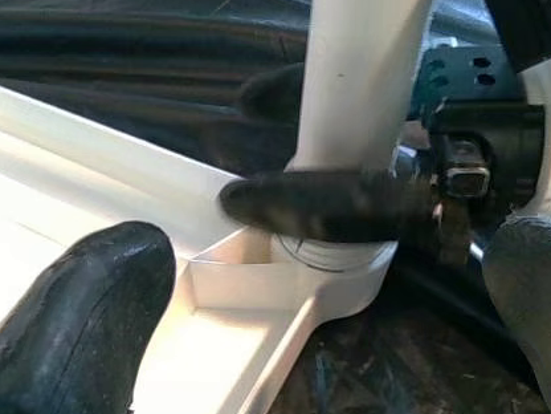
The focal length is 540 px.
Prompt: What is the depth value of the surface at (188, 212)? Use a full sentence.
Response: The z-distance from the camera to the surface at (188, 212) is 252 mm.

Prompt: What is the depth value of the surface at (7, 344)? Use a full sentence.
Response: The z-distance from the camera to the surface at (7, 344) is 62 mm.

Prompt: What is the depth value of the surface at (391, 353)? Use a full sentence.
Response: The z-distance from the camera to the surface at (391, 353) is 223 mm.

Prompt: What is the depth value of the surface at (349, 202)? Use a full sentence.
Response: The z-distance from the camera to the surface at (349, 202) is 178 mm.

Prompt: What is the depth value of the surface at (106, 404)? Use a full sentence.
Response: The z-distance from the camera to the surface at (106, 404) is 70 mm.

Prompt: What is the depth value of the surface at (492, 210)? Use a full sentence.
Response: The z-distance from the camera to the surface at (492, 210) is 179 mm.

